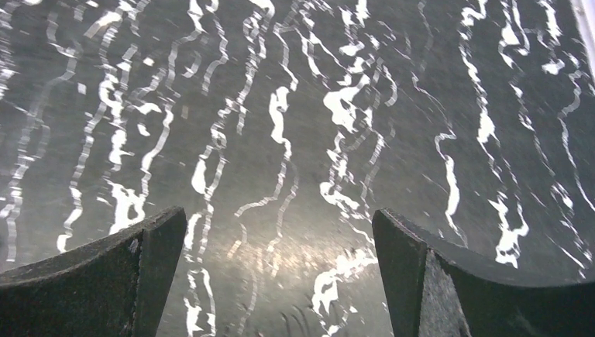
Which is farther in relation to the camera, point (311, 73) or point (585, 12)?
point (585, 12)

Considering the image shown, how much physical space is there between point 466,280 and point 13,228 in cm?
29.3

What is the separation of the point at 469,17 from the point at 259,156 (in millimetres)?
253

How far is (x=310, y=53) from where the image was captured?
1.007 ft

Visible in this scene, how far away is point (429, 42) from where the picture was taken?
32.0 centimetres

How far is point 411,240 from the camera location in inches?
4.02

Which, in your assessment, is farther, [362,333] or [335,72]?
[335,72]

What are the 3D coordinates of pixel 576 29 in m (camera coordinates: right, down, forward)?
(0.276, -0.138, 0.335)

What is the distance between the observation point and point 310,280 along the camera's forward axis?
0.235m

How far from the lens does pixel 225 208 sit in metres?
0.251

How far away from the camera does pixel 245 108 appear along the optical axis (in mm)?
283

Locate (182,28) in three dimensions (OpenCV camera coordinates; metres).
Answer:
(-0.107, -0.130, 0.311)

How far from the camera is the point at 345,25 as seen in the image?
0.321m

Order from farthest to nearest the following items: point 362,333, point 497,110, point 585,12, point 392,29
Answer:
1. point 585,12
2. point 392,29
3. point 497,110
4. point 362,333

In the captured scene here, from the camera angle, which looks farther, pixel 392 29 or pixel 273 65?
pixel 392 29

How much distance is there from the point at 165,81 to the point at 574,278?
0.357m

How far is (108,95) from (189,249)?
0.151 metres

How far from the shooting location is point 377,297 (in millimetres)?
233

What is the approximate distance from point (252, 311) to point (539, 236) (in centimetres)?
22.3

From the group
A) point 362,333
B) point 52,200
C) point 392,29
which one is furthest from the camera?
point 392,29

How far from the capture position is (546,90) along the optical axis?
1.004ft

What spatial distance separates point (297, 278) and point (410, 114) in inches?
6.55

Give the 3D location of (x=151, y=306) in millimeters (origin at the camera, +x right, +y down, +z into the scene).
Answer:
(-50, 47, 112)
